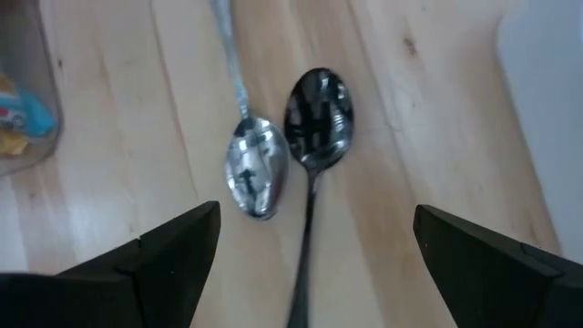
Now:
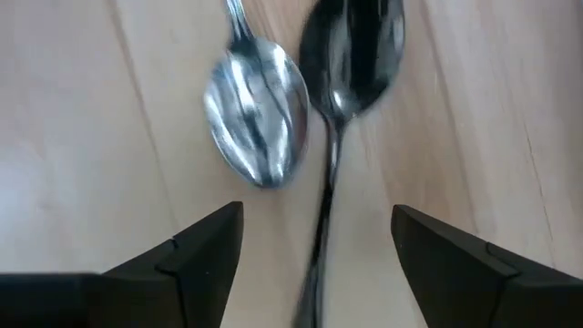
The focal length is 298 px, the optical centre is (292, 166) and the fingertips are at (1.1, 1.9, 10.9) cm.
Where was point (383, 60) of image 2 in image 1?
[338, 128]
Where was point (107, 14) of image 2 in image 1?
[168, 105]
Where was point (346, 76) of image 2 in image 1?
[314, 141]
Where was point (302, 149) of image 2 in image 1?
[281, 193]
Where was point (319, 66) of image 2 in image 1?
[297, 133]
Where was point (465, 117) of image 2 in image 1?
[413, 165]
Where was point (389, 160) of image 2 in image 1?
[354, 199]
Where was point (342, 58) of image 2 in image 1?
[310, 130]
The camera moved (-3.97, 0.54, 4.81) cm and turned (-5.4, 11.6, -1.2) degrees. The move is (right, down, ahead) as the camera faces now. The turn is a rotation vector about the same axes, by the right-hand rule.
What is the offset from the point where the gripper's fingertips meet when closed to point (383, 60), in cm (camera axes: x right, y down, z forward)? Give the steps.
Same point in image 1: (338, 128)
Lens distortion: small
Corrected for the turn = (338, 128) rotated by (5.4, -11.6, 1.2) degrees = (279, 100)
Shift in x = 279 - 383 = -104 px
Pixels from centre = 279 - 292 = -13 px
Depth = (focal length × move right - pixels from centre × move ahead) / shift = (298 × (-3.97) - (-13) × 4.81) / (-104) = (-1183.06 - (-62.53)) / (-104) = -1120.53 / (-104) = 10.8 cm
Right of the camera = (x - centre x) × depth / focal length = (383 - 292) × 10.8 / 298 = 3.3 cm
Down from the camera = (y - centre y) × depth / focal length = (60 - 166) × 10.8 / 298 = -3.8 cm
Offset = (right, down, depth) - fingertips = (3.3, -3.8, 10.8) - (1.1, 1.9, 10.9) = (2.2, -5.7, -0.1) cm
Would closing now pinch that exact spot? no
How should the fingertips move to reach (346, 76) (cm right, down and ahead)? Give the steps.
Same point in image 1: (314, 141)
Lens distortion: small
Corrected for the turn = (314, 141) rotated by (5.4, -11.6, 1.2) degrees = (254, 112)
Shift in x = 254 - 346 = -92 px
Pixels from centre = 254 - 292 = -38 px
Depth = (focal length × move right - pixels from centre × move ahead) / shift = (298 × (-3.97) - (-38) × 4.81) / (-92) = (-1183.06 - (-182.78)) / (-92) = -1000.28 / (-92) = 10.9 cm
Right of the camera = (x - centre x) × depth / focal length = (346 - 292) × 10.9 / 298 = 2.0 cm
Down from the camera = (y - centre y) × depth / focal length = (76 - 166) × 10.9 / 298 = -3.3 cm
Offset = (right, down, depth) - fingertips = (2.0, -3.3, 10.9) - (1.1, 1.9, 10.9) = (0.9, -5.2, 0.0) cm
Would closing now pinch that exact spot? no
